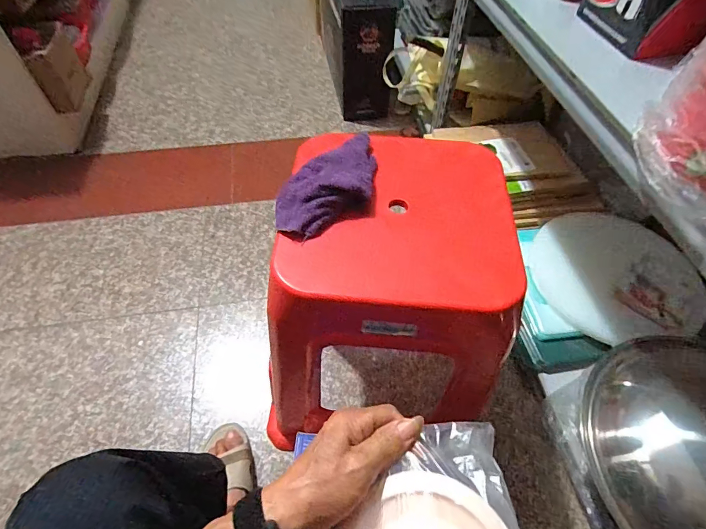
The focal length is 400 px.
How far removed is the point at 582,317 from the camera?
86.3 cm

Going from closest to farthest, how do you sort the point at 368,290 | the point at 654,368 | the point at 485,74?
the point at 368,290 < the point at 654,368 < the point at 485,74

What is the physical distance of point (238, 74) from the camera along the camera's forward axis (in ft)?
5.408

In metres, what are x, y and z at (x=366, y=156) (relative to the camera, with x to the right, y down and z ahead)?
(0.018, -0.147, 0.545)

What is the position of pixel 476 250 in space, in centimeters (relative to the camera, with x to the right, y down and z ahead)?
(15.4, -1.8, 50.0)

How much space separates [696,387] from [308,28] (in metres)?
2.134

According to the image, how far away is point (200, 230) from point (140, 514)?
0.892 meters

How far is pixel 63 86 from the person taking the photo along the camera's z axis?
1.274 metres

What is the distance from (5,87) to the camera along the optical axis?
1.175 metres

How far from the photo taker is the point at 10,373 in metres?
0.864

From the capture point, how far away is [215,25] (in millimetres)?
1847

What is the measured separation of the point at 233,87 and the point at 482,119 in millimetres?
967

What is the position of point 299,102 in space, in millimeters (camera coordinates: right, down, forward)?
(-205, -619, 1528)

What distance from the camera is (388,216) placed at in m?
0.526

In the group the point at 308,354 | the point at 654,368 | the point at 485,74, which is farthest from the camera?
the point at 485,74

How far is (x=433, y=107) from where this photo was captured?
1279 millimetres

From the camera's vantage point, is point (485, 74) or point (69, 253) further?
point (485, 74)

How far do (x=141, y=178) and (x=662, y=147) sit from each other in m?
1.326

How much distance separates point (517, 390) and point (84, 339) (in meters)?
0.981

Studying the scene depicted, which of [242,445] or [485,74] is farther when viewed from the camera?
[485,74]

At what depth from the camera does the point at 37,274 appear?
1025 mm

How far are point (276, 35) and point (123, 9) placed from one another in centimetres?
78.1

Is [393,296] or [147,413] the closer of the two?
[393,296]
